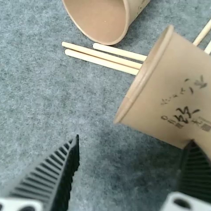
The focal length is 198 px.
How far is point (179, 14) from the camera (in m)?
0.18
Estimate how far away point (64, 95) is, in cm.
16.8
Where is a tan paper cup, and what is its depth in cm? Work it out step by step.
Location: (184, 97)
Endpoints: (175, 146), (210, 56)
Size in pixels = √((210 − 175)² + (146 − 56)²) = 97 px
Physical size ≈ 5.0 cm
Depth = focal length × physical size / size in pixels = 198 × 5.0 / 97 = 10.2 cm
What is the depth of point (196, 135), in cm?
10.0
